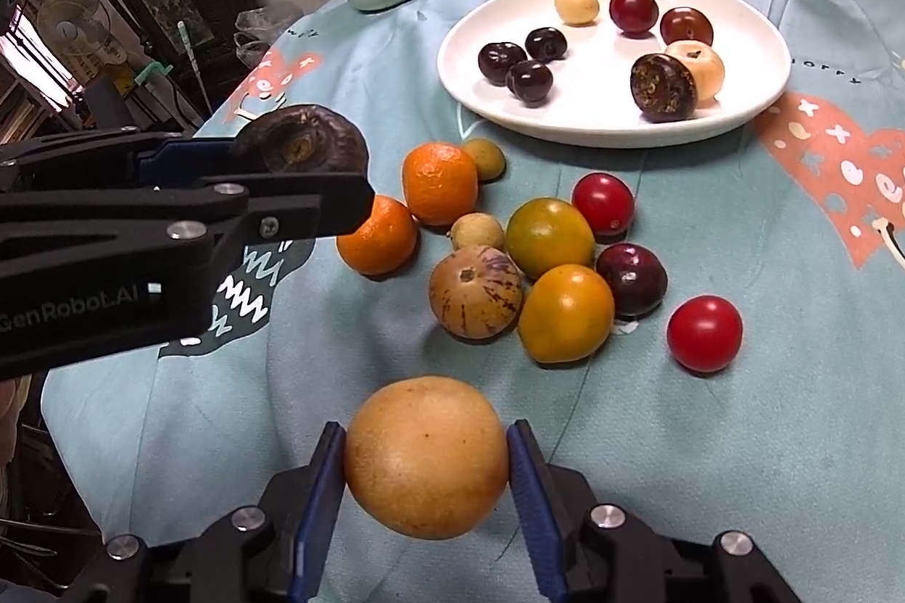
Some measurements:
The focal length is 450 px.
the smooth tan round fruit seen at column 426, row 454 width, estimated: 4.2 centimetres
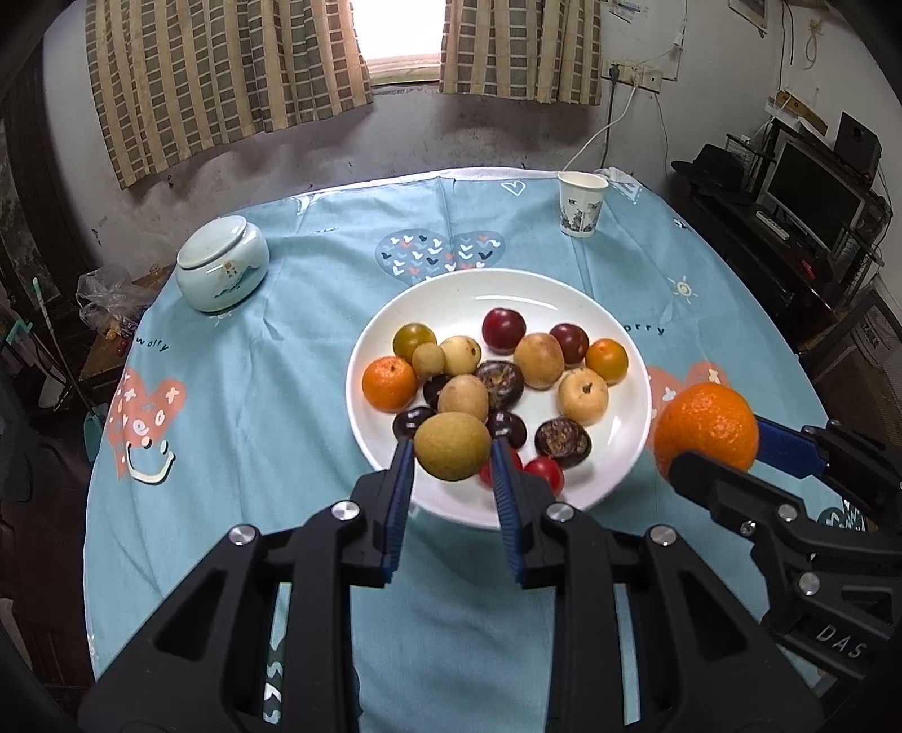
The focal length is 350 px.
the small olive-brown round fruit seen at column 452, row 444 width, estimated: 2.7 centimetres
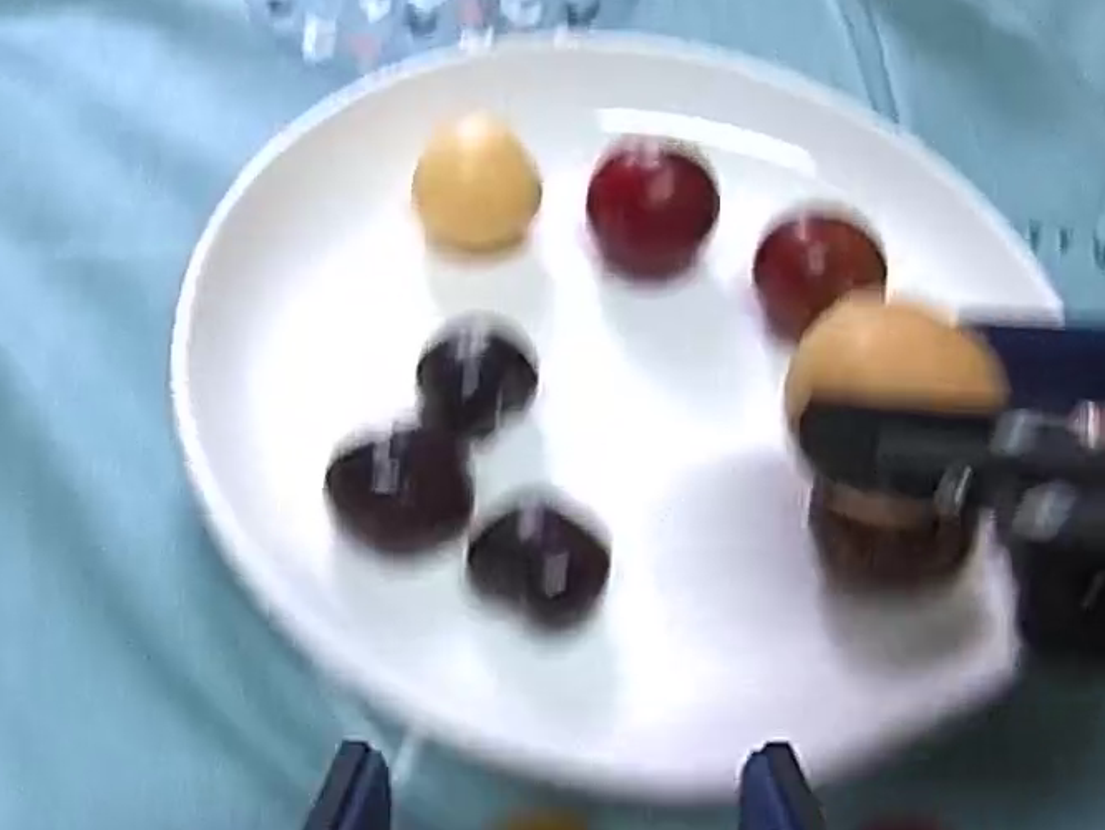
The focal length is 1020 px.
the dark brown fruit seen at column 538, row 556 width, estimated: 3.1 centimetres
